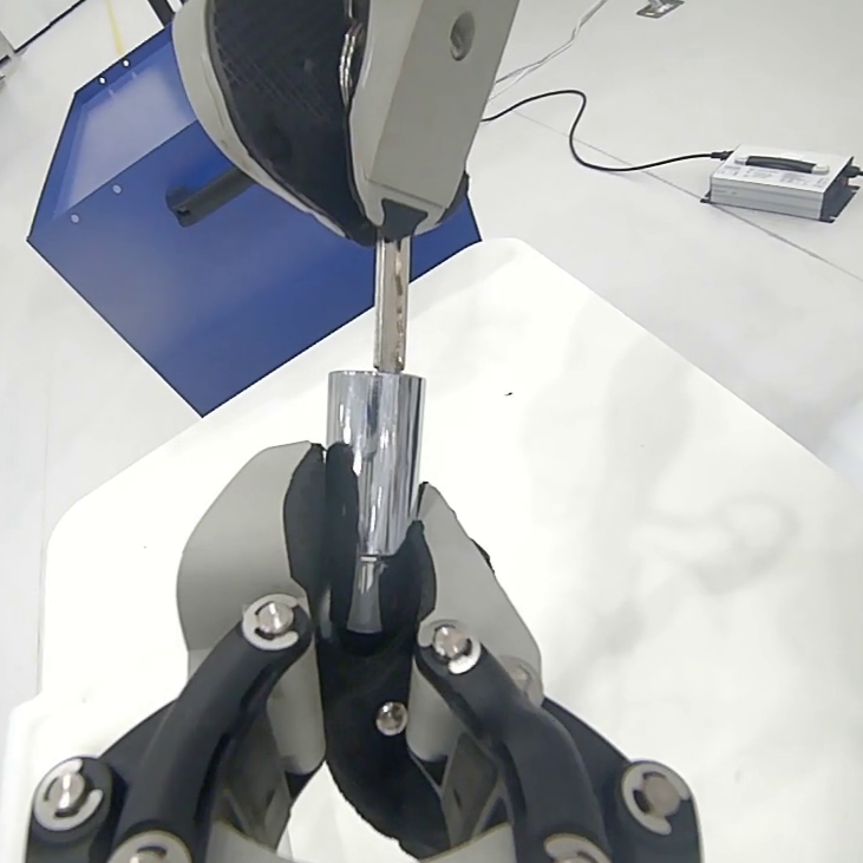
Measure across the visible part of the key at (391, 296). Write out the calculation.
Actual size: about 2.4 cm
Edges: (387, 371), (394, 242)
Size in the image = sqrt((394 - 387)^2 + (371 - 242)^2) = 129 px
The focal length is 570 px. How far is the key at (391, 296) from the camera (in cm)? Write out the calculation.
Depth = focal length * actual size / size in the image = 570 * 2.4 / 129 = 10.6 cm
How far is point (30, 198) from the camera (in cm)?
397.3
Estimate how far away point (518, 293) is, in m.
0.514
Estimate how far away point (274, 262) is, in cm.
60.0
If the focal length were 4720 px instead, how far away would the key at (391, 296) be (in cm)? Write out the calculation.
Depth = focal length * actual size / size in the image = 4720 * 2.4 / 129 = 87.8 cm
